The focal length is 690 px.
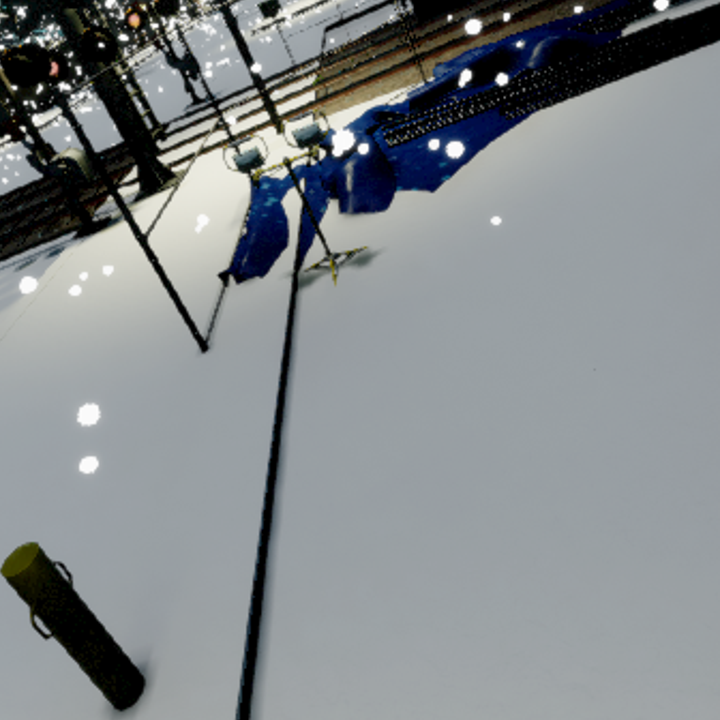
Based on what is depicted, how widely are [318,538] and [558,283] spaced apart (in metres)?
3.07

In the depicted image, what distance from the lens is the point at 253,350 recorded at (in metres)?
7.06

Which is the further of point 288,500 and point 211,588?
point 288,500

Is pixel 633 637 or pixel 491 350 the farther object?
pixel 491 350

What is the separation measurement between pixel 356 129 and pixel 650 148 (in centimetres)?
609

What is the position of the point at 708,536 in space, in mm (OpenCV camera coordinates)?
(1805, 875, 3921)

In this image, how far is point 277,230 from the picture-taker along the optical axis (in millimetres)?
9328

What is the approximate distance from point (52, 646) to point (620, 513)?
12.3ft

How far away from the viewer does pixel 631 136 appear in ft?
26.3

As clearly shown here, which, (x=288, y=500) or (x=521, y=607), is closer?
(x=521, y=607)

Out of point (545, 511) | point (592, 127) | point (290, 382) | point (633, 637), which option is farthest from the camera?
point (592, 127)

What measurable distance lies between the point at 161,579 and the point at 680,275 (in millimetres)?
4560

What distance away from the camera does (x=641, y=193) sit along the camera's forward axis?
271 inches

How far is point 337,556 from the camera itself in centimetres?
478

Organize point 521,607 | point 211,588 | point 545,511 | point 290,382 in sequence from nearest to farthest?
point 521,607 → point 545,511 → point 211,588 → point 290,382

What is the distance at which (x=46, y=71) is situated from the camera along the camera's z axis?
39.8ft

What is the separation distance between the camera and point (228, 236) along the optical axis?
1021 cm

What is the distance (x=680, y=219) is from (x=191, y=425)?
483cm

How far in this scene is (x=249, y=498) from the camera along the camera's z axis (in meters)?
5.29

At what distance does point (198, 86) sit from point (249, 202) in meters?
21.4

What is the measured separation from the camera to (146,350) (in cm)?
807

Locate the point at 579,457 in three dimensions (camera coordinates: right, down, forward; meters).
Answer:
(1.38, 0.57, 4.63)

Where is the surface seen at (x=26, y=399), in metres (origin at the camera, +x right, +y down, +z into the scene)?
(-4.01, 0.43, 8.25)
